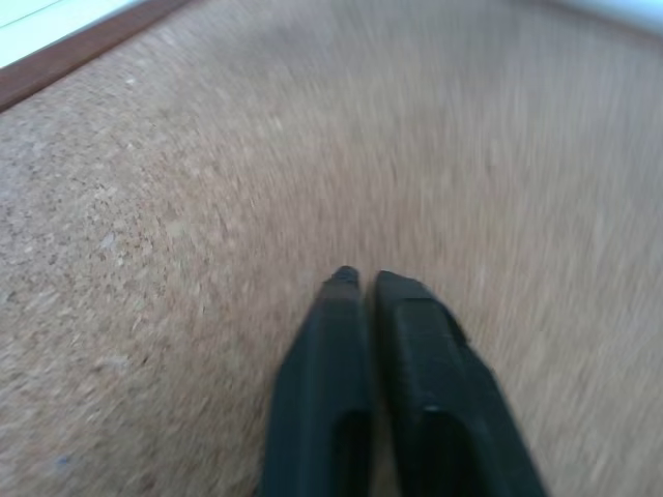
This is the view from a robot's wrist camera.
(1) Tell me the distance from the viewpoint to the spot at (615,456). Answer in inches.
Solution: 3.5 inches
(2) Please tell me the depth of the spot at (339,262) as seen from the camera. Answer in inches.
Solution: 4.4 inches
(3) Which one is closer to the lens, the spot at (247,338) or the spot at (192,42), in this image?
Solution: The spot at (247,338)
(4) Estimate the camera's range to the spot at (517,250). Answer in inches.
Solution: 4.7 inches
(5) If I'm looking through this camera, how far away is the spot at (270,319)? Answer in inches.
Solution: 4.0 inches
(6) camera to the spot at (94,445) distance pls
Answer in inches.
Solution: 3.3 inches
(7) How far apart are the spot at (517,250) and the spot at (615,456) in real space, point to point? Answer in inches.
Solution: 2.2 inches
